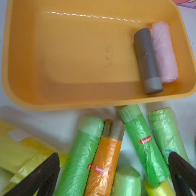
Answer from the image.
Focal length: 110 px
claw tip to the orange-yellow storage box at [73, 60] distance: 22.1cm
gap fingertips the pink roll at [165, 52]: 26.3cm
the grey roll at [147, 60] vert. offset from the gripper's centerline, wrist cam: 4.4cm up
fingertip approach distance the grey roll at [147, 60]: 20.2cm
required lateral move for the grey roll at [147, 60]: Right
